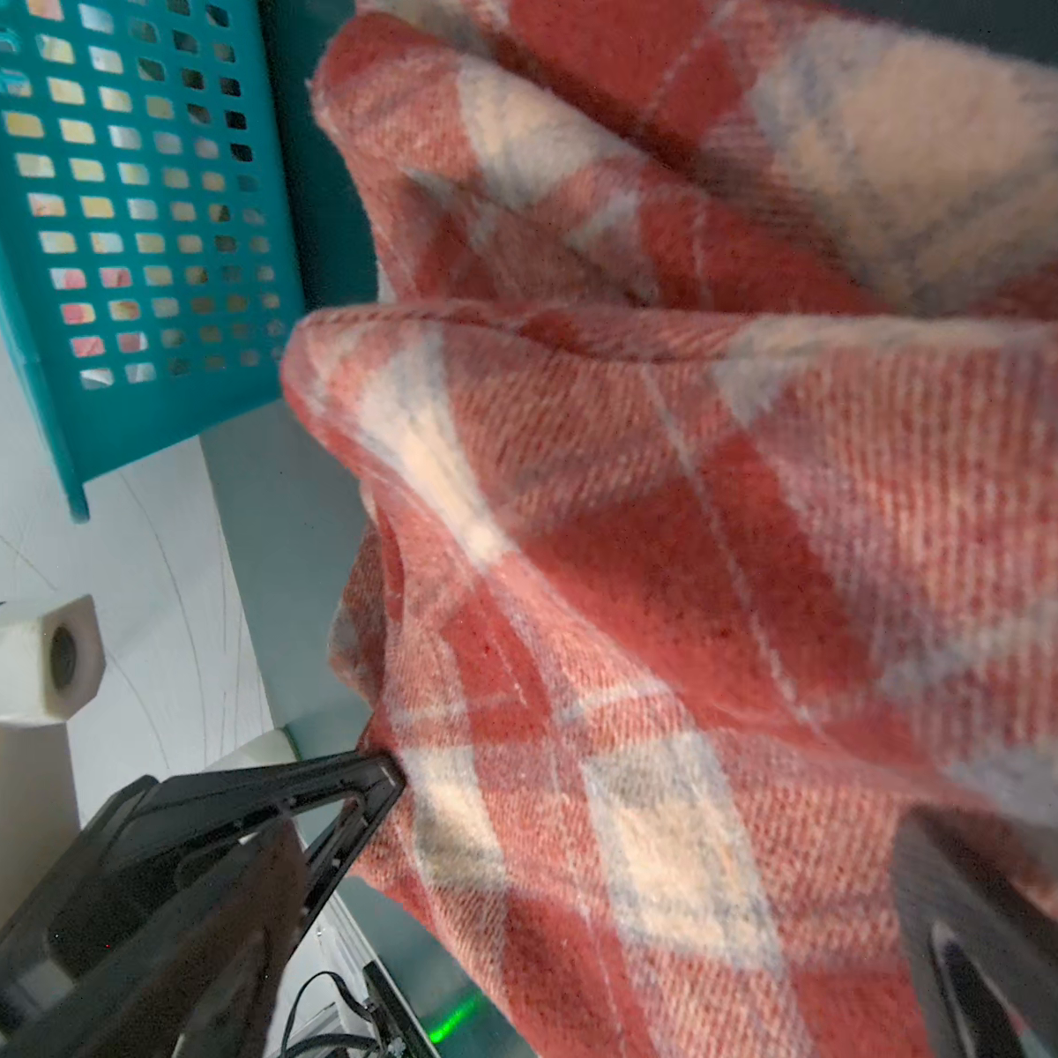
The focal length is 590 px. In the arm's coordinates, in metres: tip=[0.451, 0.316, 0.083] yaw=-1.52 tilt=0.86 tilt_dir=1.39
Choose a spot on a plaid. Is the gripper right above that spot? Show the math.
Plaid: at (951, 288)
Going straight down, the gripper lands at: (711, 753)
Gap right in the image ~ 0.024 m
Gap up in the image ~ 0.080 m
Image right, in the arm's axes = (cos(yaw), sin(yaw)) = (cos(-1.52), sin(-1.52)) = (0.051, -0.999)
Image up, in the arm's axes = (-sin(yaw), cos(yaw)) = (0.999, 0.051)
Move = gap right * image right + gap up * image up = 0.024 * (0.051, -0.999) + 0.080 * (0.999, 0.051) = (0.081, -0.020) m
New position = tip + move = (0.451, 0.316) + (0.081, -0.020) = (0.532, 0.296) m
Length of the move = sqrt(0.081**2 + (-0.020)**2) = 0.083 m
Lined up (within 0.02 m)? 0.083 >= 0.02, so no
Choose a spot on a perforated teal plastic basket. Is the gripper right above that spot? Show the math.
Perforated teal plastic basket: at (99, 108)
Going straight down, the gripper lands at: (711, 753)
Gap right in the image ~ -0.222 m
Gap up in the image ~ 0.139 m
Image right, in the arm's axes = (cos(yaw), sin(yaw)) = (cos(-1.52), sin(-1.52)) = (0.051, -0.999)
Image up, in the arm's axes = (-sin(yaw), cos(yaw)) = (0.999, 0.051)
Move = gap right * image right + gap up * image up = -0.222 * (0.051, -0.999) + 0.139 * (0.999, 0.051) = (0.128, 0.229) m
New position = tip + move = (0.451, 0.316) + (0.128, 0.229) = (0.579, 0.545) m
Length of the move = sqrt(0.128**2 + 0.229**2) = 0.262 m
Lined up (within 0.02 m)? 0.262 >= 0.02, so no
